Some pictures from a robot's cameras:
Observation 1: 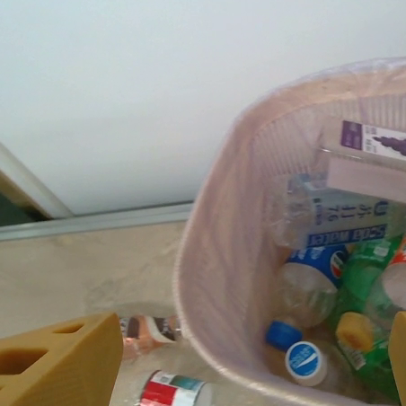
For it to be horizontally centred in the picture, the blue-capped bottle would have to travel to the left.
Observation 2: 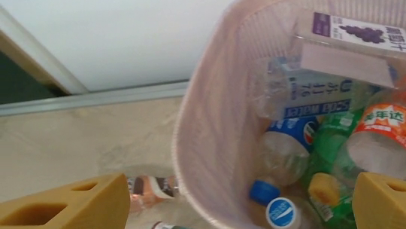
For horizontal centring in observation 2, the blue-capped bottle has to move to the left.
